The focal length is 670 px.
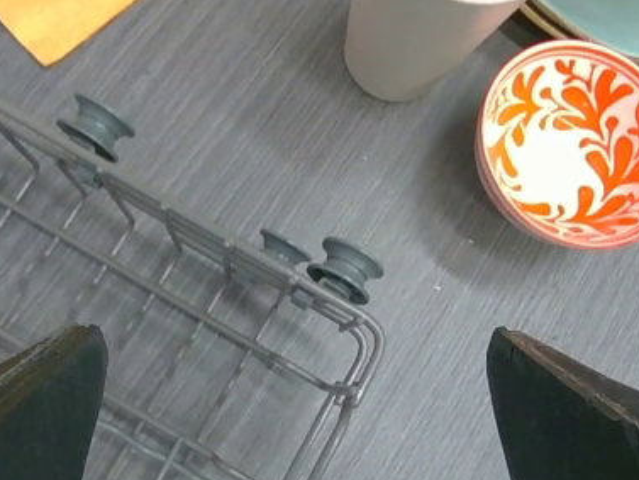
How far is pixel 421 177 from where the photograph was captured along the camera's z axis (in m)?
0.391

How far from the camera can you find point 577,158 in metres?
0.392

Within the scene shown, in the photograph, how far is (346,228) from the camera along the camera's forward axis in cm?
37.7

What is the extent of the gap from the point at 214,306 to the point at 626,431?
0.284 m

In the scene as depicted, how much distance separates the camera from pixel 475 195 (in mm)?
394

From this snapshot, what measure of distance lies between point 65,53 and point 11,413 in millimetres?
318

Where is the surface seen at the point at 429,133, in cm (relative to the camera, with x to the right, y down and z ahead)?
(6.5, -6.3, 39.9)

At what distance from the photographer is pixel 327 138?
388mm

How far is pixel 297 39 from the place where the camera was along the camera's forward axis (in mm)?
399

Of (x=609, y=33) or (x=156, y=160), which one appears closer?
(x=156, y=160)

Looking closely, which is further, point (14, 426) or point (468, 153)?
point (468, 153)

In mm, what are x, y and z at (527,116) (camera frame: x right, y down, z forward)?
(121, -72, 389)

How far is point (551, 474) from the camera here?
0.112 m

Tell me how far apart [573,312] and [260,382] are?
186 millimetres

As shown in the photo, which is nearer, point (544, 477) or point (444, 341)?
point (544, 477)

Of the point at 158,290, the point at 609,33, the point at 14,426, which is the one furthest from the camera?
the point at 609,33

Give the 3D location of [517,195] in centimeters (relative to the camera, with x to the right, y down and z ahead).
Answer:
(11.2, -2.5, 38.0)

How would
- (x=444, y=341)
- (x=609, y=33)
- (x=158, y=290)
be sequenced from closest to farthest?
(x=158, y=290) < (x=444, y=341) < (x=609, y=33)

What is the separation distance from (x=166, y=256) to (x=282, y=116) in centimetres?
10.5

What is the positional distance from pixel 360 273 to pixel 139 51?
0.661ft

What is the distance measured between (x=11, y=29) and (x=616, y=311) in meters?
0.382

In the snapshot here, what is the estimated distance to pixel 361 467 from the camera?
348 millimetres

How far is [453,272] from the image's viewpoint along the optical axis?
1.250ft
